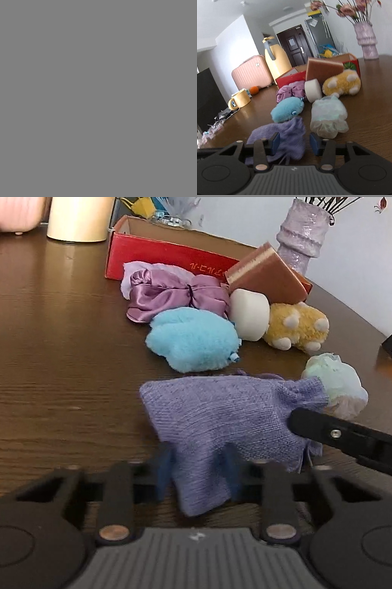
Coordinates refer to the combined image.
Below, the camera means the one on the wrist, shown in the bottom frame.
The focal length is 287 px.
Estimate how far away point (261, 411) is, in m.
0.167
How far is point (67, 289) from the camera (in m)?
0.326
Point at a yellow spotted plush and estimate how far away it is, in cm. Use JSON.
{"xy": [298, 326], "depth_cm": 34.0}
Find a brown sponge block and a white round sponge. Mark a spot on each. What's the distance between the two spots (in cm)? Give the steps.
Brown sponge block: at (268, 278), depth ≈ 31.8 cm
White round sponge: at (251, 314), depth ≈ 30.4 cm
Difference in the image plane ≈ 5.5 cm
Depth difference = 31.8 - 30.4 = 1.4 cm
Total distance = √(difference in the image plane² + depth difference²) = √(5.5² + 1.4²) = 5.7 cm
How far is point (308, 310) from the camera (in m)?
0.351
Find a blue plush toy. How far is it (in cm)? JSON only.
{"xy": [193, 339], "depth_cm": 24.8}
